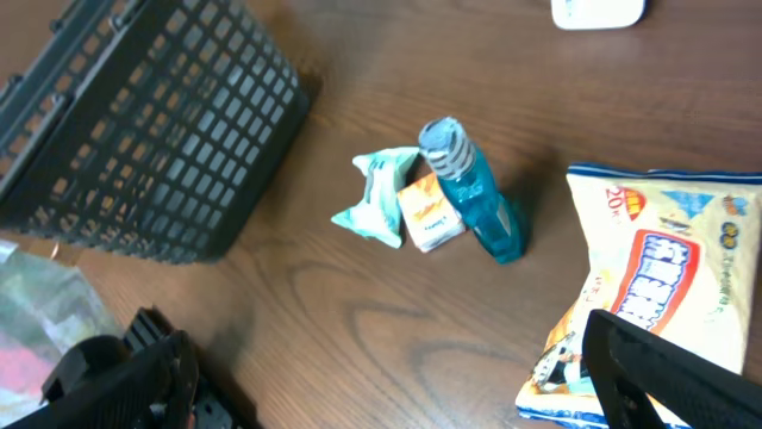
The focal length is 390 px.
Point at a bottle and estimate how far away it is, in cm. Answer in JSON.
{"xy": [456, 160], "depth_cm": 25.7}
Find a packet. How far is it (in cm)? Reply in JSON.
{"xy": [369, 219], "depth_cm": 43.3}
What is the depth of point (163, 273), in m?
0.645
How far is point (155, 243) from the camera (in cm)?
48.8
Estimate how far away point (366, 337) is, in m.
0.416
